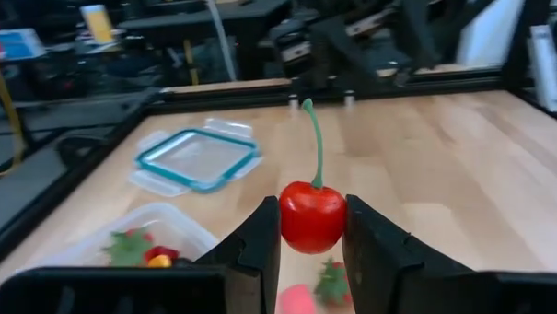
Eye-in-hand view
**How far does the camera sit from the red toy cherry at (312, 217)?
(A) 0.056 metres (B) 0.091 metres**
(B)

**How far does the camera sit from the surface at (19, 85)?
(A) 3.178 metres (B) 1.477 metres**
(A)

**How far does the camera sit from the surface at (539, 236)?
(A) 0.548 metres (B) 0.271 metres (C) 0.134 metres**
(B)

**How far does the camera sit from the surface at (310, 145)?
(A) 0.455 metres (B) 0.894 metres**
(A)

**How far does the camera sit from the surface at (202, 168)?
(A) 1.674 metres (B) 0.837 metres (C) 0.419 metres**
(C)

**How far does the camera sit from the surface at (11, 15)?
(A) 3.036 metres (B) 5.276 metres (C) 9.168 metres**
(A)

